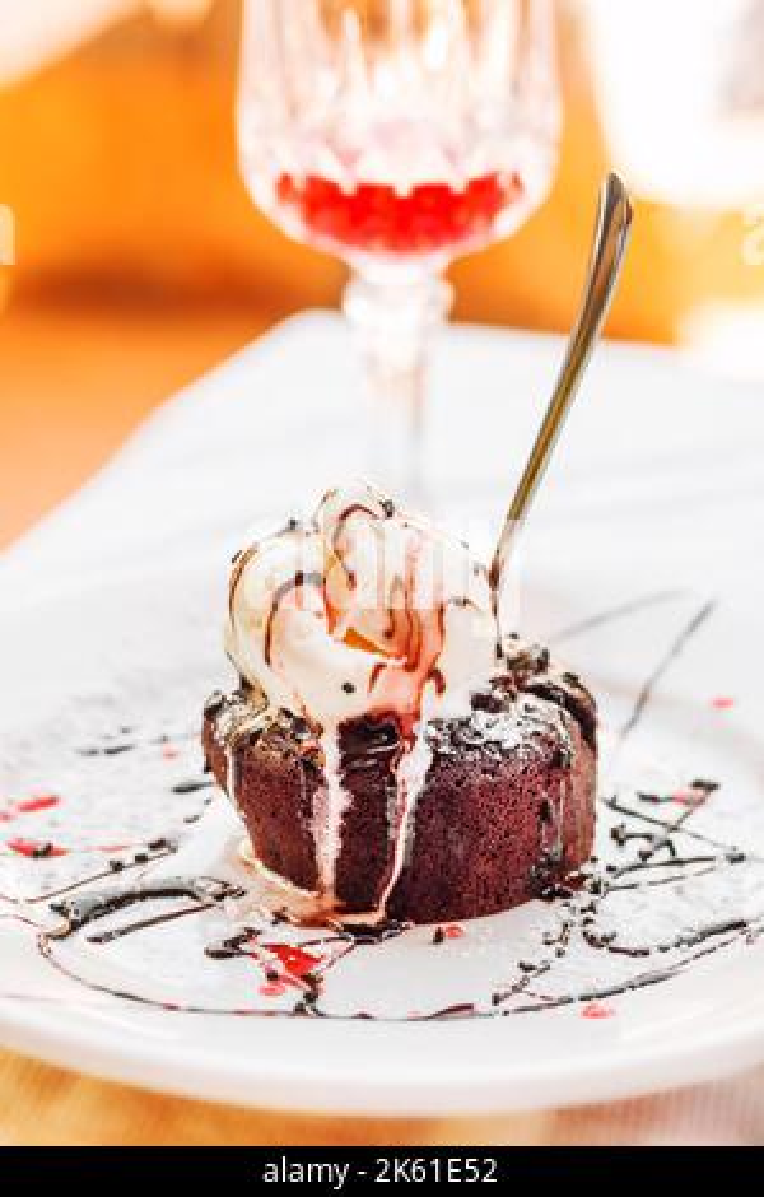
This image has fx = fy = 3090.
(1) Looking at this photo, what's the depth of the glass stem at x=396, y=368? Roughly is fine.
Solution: That's 80 centimetres.
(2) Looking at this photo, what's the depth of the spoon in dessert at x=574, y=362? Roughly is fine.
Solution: That's 62 centimetres.
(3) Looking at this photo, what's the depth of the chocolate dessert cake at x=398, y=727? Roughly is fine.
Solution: That's 58 centimetres.
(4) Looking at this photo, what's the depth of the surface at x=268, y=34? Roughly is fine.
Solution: That's 81 centimetres.
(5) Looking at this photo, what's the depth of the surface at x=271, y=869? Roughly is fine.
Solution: That's 59 centimetres.
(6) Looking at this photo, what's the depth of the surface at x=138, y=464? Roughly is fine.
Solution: That's 80 centimetres.
